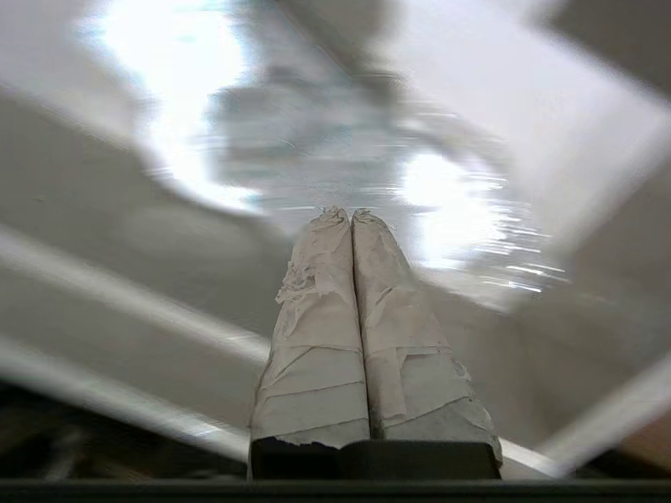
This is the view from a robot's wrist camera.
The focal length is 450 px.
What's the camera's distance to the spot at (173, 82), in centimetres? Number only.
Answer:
32.1
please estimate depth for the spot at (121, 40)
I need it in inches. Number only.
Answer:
12.2
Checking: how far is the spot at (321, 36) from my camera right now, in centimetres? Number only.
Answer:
30.0
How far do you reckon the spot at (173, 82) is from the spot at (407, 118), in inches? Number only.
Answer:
6.7
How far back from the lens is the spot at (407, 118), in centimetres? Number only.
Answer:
32.4
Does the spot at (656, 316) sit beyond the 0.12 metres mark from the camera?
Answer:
Yes.
